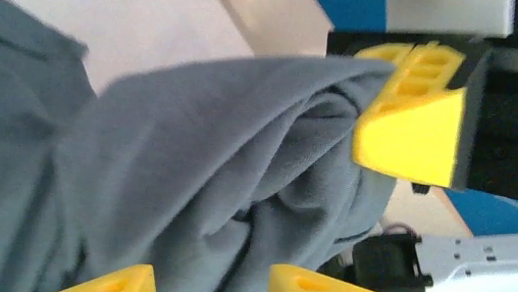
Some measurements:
Distance of the grey cloth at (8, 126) from the gripper fingertips? Answer: Around 11.4 inches to the grey cloth.
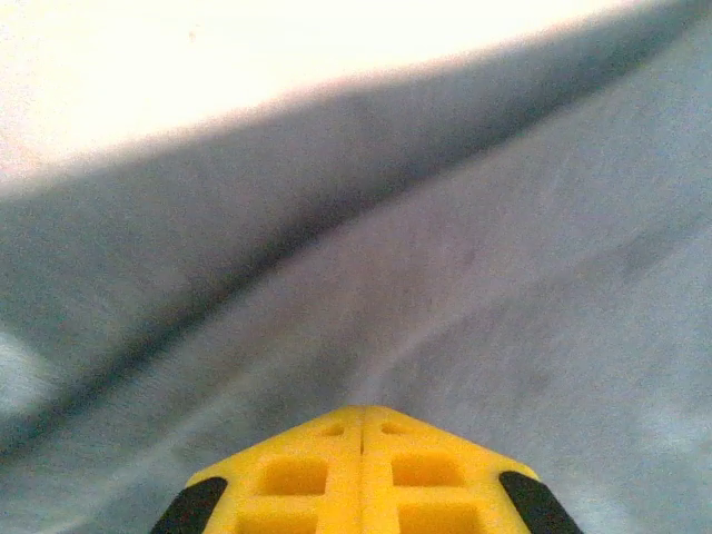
Distance of the grey cloth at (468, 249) from the gripper fingertips? Answer: Around 2.0 inches to the grey cloth.
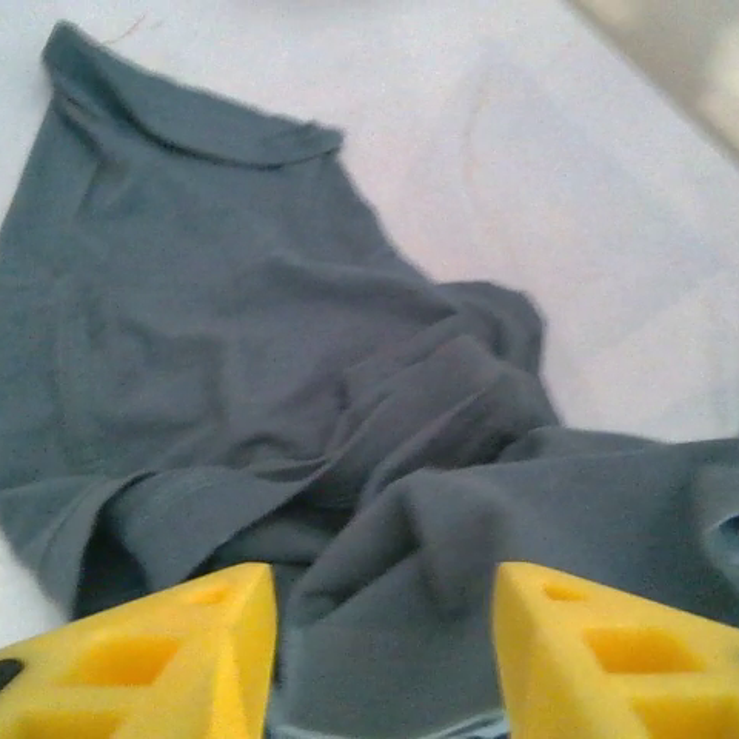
Distance of the grey cloth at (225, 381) from the gripper fingertips? Answer: Around 7.6 inches to the grey cloth.
